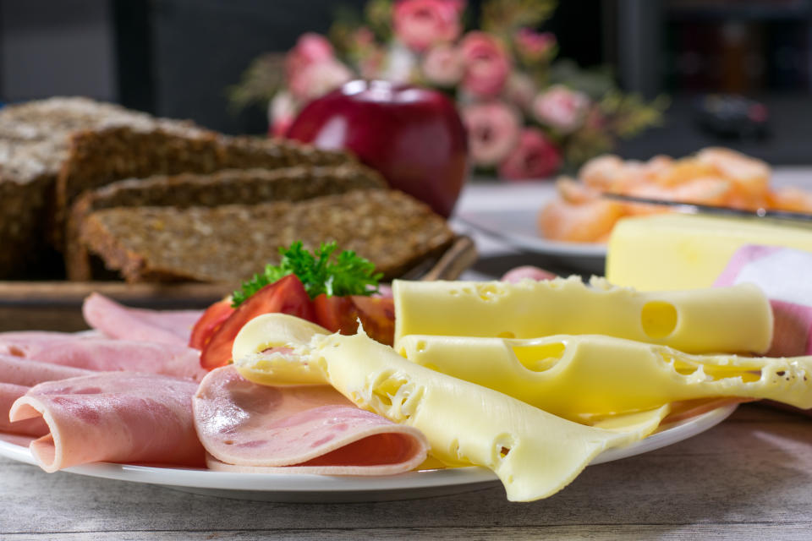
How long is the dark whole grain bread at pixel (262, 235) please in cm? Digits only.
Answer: 14.2
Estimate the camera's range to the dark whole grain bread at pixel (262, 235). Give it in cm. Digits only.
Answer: 54.2
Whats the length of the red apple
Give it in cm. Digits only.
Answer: 8.3
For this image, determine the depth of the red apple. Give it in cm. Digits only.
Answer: 66.4
